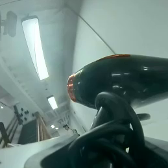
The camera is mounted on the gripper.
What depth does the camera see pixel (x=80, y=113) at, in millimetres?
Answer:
Its depth is about 3082 millimetres.
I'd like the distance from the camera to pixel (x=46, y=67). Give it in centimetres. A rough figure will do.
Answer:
I'd estimate 165 centimetres.
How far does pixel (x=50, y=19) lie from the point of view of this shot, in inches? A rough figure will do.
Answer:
About 53 inches from the camera.
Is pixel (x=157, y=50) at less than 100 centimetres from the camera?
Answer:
Yes
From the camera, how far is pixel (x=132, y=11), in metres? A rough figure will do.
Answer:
The depth is 0.54 metres.
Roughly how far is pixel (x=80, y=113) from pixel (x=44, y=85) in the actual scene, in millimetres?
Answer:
approx 1350 millimetres
